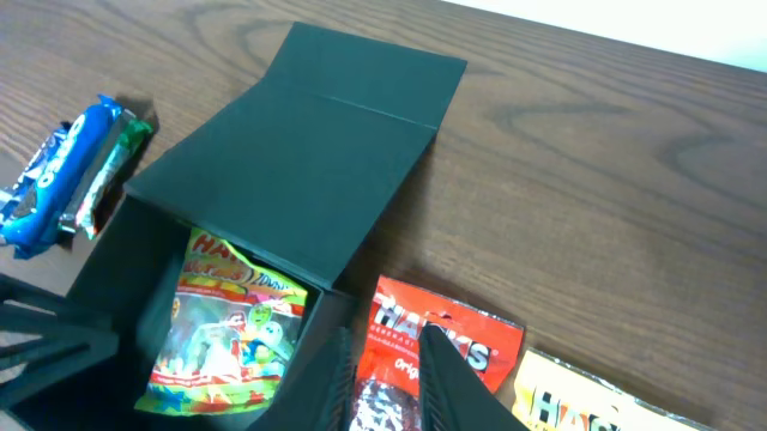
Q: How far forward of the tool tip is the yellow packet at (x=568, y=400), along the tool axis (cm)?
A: 11.4 centimeters.
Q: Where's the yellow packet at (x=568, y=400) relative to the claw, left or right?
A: Right.
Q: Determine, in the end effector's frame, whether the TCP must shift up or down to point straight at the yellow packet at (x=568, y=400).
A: Down.
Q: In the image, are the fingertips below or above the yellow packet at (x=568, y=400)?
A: Above.
